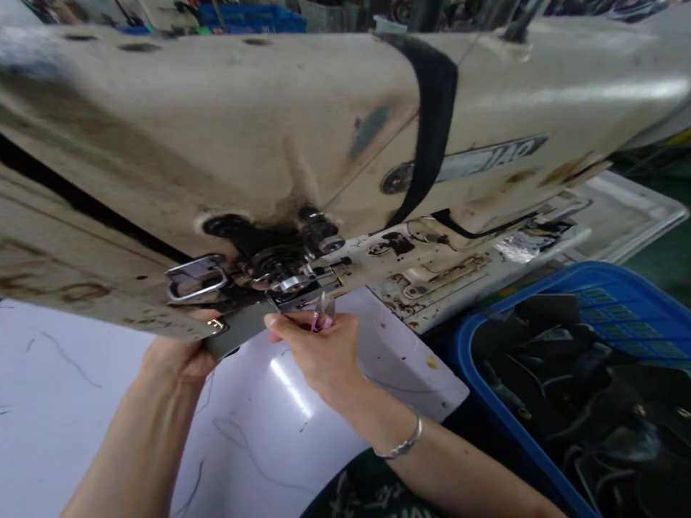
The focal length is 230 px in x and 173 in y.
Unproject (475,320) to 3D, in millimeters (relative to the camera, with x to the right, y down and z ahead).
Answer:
(230, 144, 380)

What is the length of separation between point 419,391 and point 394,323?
0.130 m

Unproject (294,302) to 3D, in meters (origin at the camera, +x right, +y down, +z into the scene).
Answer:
(-0.060, 0.069, 0.274)

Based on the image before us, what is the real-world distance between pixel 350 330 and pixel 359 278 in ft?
0.313

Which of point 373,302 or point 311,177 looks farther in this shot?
point 373,302

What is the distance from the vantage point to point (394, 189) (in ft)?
0.359

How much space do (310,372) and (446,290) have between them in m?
0.331

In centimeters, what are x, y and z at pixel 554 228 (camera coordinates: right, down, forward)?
(51.2, -10.0, 51.6)

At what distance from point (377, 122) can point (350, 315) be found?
0.215 m

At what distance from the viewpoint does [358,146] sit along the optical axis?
80 mm

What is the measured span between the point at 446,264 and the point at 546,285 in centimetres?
23.1

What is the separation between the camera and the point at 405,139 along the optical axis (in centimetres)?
8.6

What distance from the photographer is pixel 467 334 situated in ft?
1.200

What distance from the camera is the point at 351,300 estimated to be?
0.407 m

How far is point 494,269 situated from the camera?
463mm

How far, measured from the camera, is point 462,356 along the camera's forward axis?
0.348 m

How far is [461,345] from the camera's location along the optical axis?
355mm

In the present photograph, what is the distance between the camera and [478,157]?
0.365ft

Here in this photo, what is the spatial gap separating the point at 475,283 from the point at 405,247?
24.3 centimetres
